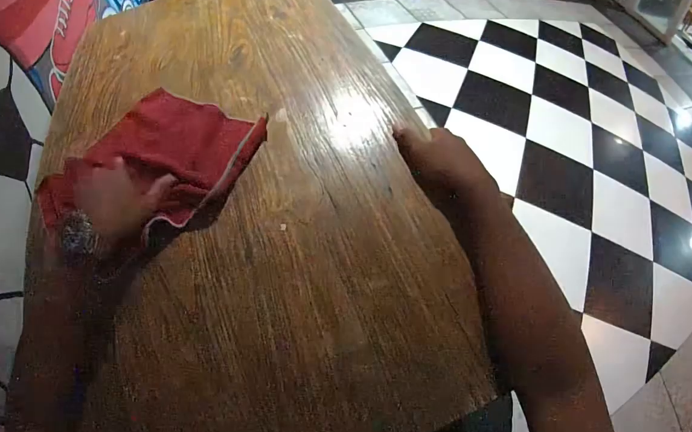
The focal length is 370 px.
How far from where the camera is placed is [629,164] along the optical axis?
1.54 meters

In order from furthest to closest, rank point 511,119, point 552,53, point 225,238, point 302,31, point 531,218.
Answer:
point 552,53
point 511,119
point 531,218
point 302,31
point 225,238

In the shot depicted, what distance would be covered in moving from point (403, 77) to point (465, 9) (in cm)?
96.1

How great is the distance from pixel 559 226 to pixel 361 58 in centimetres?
109.4

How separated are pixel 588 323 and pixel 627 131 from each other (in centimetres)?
122.4

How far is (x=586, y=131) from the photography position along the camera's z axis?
159.8 cm

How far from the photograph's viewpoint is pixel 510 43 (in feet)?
6.48

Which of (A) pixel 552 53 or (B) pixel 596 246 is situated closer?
(B) pixel 596 246

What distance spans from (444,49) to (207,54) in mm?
1621

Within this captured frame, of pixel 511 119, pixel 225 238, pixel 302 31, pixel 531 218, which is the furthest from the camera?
pixel 511 119

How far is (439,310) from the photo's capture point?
0.39m

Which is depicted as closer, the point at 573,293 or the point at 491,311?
the point at 491,311

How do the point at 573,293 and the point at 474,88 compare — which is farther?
the point at 474,88

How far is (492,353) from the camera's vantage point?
0.35 meters

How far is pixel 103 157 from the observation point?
0.46 meters

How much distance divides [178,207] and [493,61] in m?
1.97

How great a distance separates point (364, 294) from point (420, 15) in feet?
7.14

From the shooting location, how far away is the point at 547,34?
6.720 feet

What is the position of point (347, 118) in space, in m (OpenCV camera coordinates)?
(0.001, -0.142, 0.531)

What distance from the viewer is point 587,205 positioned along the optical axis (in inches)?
54.29

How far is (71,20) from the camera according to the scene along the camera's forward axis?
2.137ft

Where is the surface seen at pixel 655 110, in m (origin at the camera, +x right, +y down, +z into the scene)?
(1.946, -0.659, 1.659)

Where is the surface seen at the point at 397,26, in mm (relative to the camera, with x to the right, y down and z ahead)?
(299, -1128, 1984)
